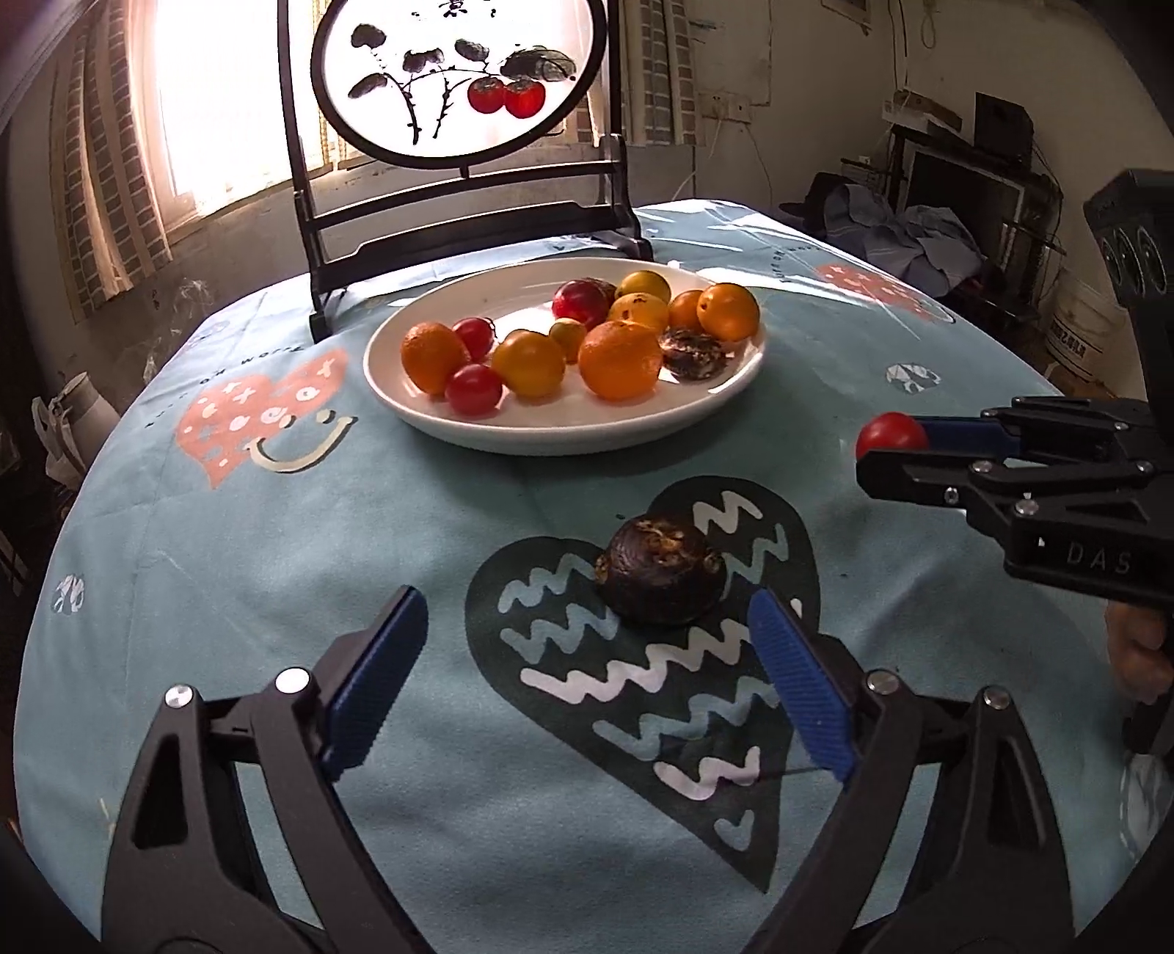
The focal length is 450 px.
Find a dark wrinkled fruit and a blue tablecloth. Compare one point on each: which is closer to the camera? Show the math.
Dark wrinkled fruit: pixel (664, 580), depth ~ 14.7 cm
Blue tablecloth: pixel (292, 574), depth ~ 17.1 cm
Comparison: 14.7 < 17.1
Closer: dark wrinkled fruit
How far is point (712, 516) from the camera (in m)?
0.189
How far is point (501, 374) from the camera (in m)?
0.237
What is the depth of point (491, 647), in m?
0.153
